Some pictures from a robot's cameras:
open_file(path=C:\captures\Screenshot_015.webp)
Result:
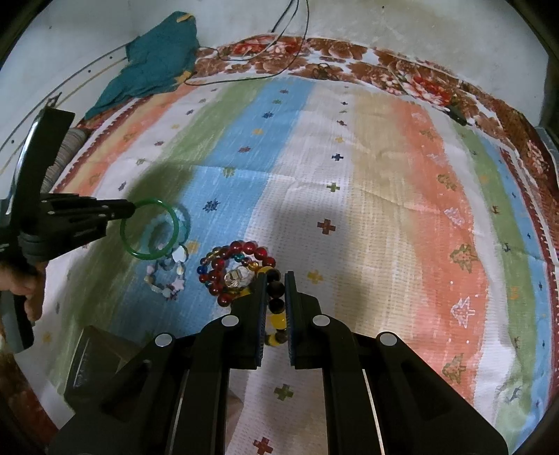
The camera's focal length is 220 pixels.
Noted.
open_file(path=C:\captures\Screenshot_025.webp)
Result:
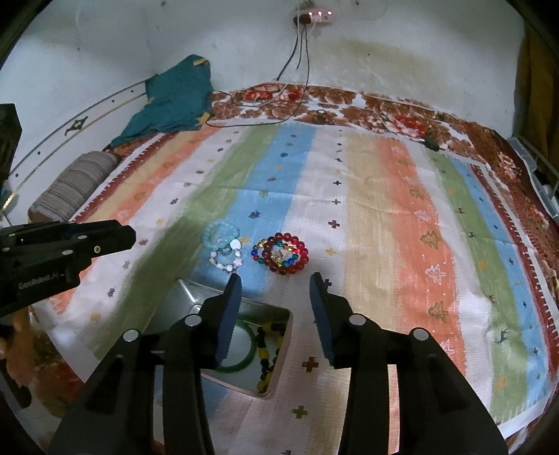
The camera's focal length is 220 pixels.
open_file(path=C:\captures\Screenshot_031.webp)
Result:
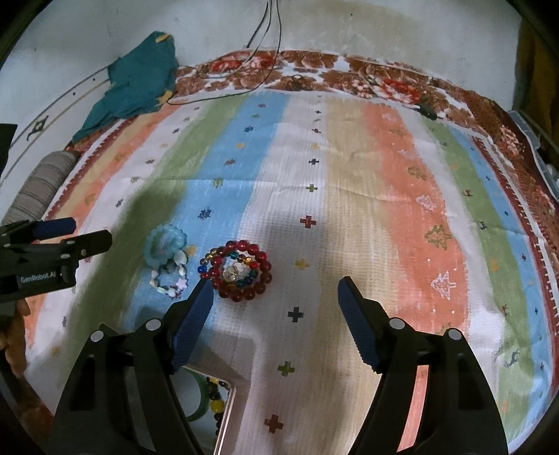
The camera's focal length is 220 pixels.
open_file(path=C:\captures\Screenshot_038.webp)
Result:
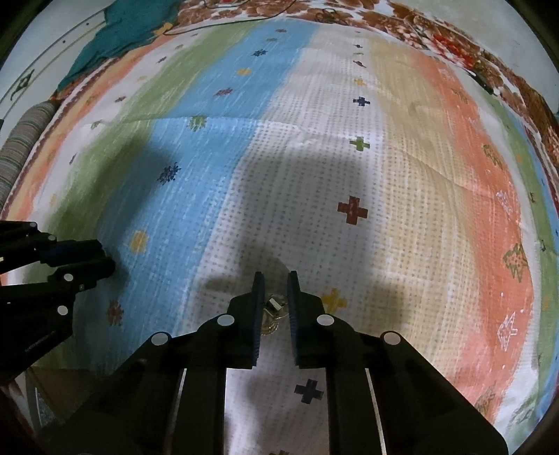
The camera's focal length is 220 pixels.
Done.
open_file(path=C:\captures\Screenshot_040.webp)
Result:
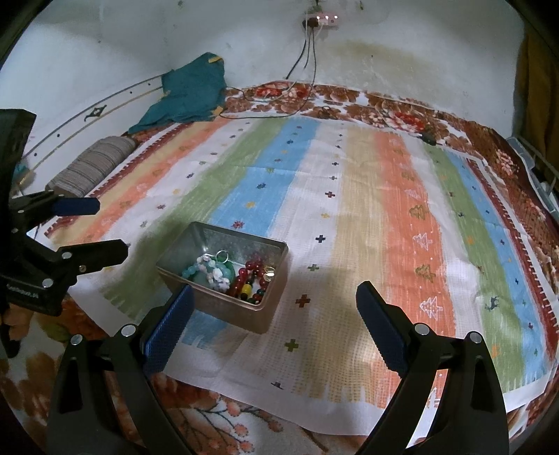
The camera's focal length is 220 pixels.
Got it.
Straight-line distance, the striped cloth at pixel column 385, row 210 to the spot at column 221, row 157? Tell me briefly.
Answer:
Best guess: 42.6 centimetres.
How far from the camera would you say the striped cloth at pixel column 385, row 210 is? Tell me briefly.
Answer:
Roughly 37.4 centimetres from the viewpoint.
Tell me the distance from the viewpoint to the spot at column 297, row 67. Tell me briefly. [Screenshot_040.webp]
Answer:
Somewhere near 86.2 centimetres.
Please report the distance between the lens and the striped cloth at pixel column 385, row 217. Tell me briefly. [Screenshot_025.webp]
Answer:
Its depth is about 36.5 centimetres.
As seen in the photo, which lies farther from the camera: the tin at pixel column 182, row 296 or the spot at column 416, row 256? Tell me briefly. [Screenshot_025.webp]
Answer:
Farther: the spot at column 416, row 256
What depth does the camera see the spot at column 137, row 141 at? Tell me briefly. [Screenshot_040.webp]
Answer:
About 68.0 centimetres from the camera.
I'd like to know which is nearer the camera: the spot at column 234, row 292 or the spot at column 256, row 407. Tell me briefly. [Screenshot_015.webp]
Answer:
Going with the spot at column 256, row 407.
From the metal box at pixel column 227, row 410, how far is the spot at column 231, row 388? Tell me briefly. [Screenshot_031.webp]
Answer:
I get 2.0 centimetres.
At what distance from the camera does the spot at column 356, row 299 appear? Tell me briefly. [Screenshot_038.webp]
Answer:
It's about 11.3 centimetres away.
